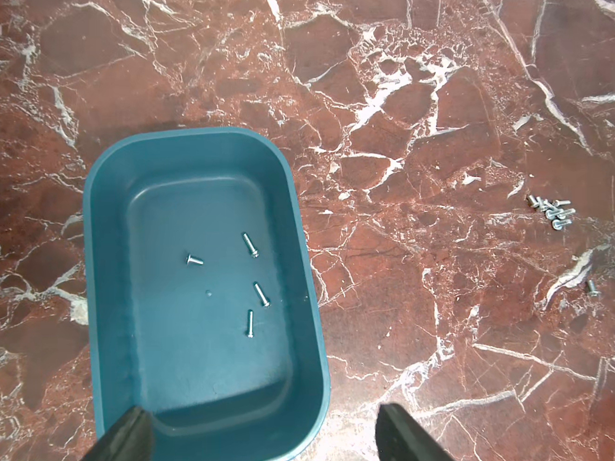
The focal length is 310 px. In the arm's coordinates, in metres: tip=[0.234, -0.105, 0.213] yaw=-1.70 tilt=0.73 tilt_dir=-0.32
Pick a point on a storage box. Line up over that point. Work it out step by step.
Storage box: at (194, 363)
Where the gripper would land: (226, 355)
Gap right in the picture ≈ -0.028 m
Gap up in the picture ≈ -0.006 m
Picture right, in the arm's axes = (cos(yaw), sin(yaw)) = (cos(-1.70), sin(-1.70)) = (-0.129, -0.992)
Picture up, in the arm's axes = (-sin(yaw), cos(yaw)) = (0.992, -0.129)
Move = gap right × picture right + gap up × picture up = -0.028 × (-0.129, -0.992) + (-0.006) × (0.992, -0.129) = (-0.002, 0.029) m
New position = tip + move = (0.234, -0.105) + (-0.002, 0.029) = (0.232, -0.076) m
Length of the move = √((-0.002)² + 0.029²) = 0.029 m
Lined up before moving (within 0.02 m)? 0.029 ≥ 0.02, so no
